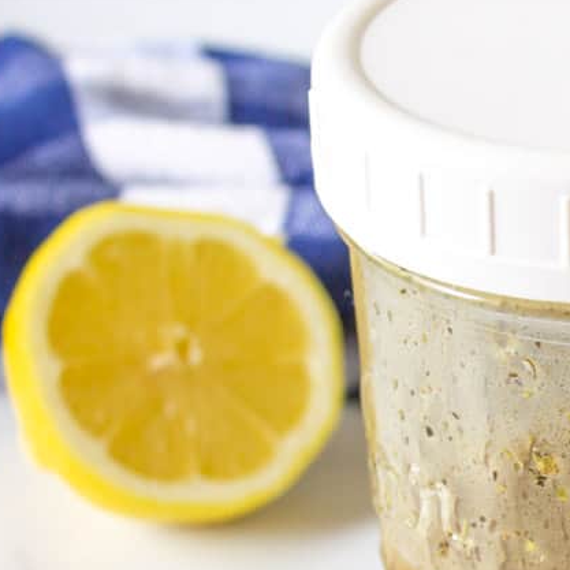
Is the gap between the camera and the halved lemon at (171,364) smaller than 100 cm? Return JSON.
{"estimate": true}
